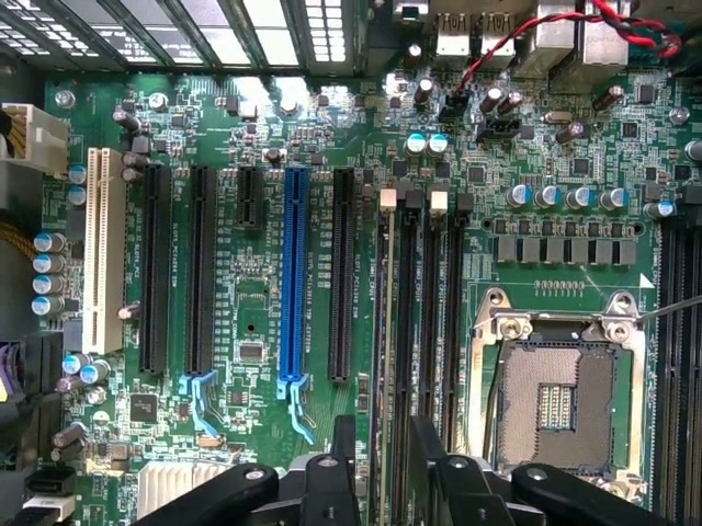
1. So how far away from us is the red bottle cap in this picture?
I can't spot any red bottle cap.
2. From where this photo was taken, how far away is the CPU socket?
Looks like 7.4 in.
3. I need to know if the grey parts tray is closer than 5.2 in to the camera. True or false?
I don't see any grey parts tray in this image.
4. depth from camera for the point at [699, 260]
It's 7.3 in away.
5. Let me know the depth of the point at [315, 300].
Around 7.6 in.
